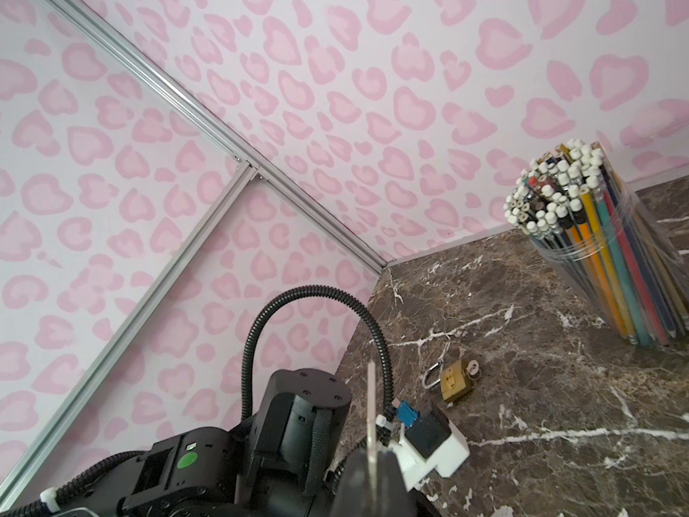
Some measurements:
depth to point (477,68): 477 mm
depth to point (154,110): 814 mm
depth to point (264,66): 665 mm
